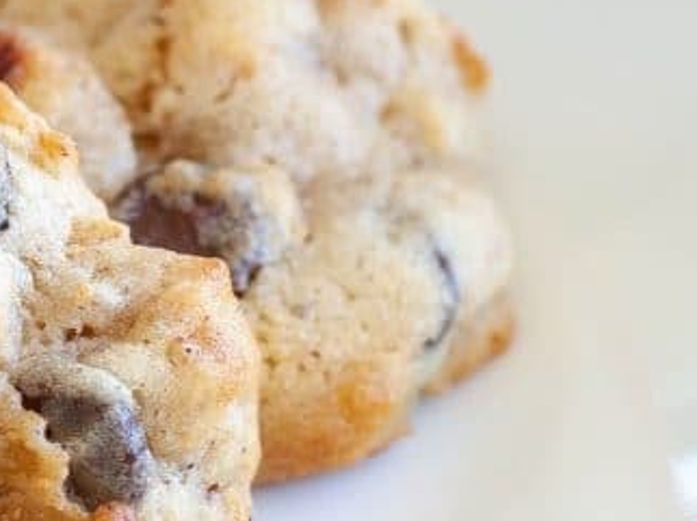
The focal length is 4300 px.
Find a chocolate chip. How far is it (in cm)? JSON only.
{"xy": [202, 219], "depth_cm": 30.7}
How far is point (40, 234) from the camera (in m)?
0.288
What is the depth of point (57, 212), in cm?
29.1
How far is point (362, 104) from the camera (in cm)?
32.2
